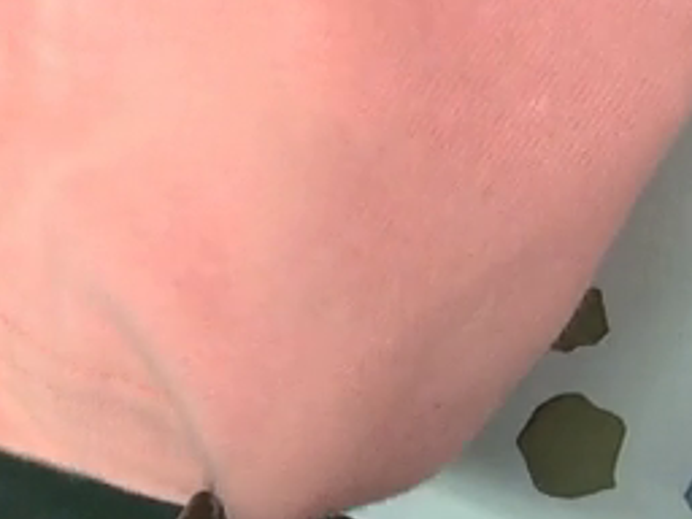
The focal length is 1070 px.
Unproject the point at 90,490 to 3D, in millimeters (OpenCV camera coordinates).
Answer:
(-47, 42, 189)

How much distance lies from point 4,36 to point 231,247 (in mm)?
41

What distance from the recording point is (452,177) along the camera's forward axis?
0.117m

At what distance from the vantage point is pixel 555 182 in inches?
4.56

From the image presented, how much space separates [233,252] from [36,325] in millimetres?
38

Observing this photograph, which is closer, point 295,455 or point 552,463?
point 295,455

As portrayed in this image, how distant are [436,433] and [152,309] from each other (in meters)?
0.039

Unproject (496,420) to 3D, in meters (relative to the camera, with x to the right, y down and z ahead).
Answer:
(0.021, 0.023, 0.150)

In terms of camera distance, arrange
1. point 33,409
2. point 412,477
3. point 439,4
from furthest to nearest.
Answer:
point 33,409 → point 412,477 → point 439,4

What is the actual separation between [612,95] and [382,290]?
0.032 metres

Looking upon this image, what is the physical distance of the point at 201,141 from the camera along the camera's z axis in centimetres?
13.0

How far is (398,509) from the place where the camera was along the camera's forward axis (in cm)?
16.7

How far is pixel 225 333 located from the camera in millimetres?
131

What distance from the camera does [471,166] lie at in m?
0.116

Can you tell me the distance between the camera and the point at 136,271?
13.6 centimetres

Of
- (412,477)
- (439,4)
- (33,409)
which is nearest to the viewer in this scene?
(439,4)

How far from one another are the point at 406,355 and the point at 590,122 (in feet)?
0.108

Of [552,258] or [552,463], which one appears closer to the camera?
[552,258]

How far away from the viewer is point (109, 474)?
154 millimetres

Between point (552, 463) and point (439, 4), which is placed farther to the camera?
point (552, 463)

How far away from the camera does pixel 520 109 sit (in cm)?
11.4

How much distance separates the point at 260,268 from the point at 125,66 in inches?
1.19

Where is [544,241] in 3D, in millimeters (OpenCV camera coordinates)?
(21, -2, 119)
